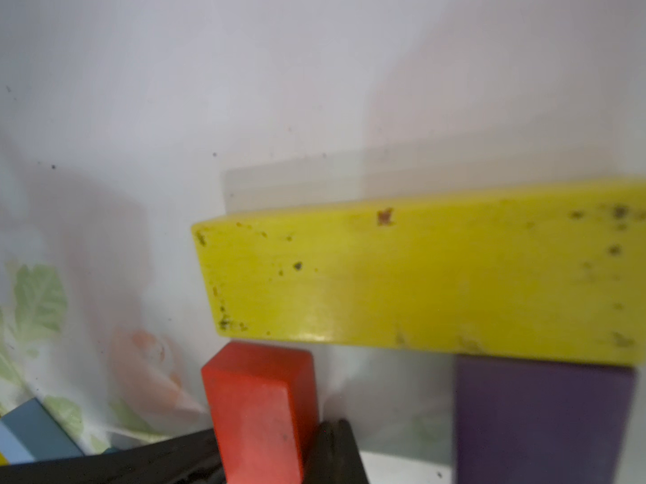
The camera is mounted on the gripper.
(1) How distant is the speckled yellow block at <432, 278> from the spot at <159, 85>? Measure in centimeters. Digits only.
Solution: 8.2
(2) Checking: how far is the purple block at <539, 436> from my camera right now? Measure in centimeters. Digits only.
Solution: 5.6
(3) The speckled yellow block at <432, 278> is how far from the camera? Measure in centimeters. Digits only.
Solution: 5.6
(4) Tell me the distance from the viewpoint to the spot at <203, 3>. Measure in centimeters. Digits only.
Solution: 7.2
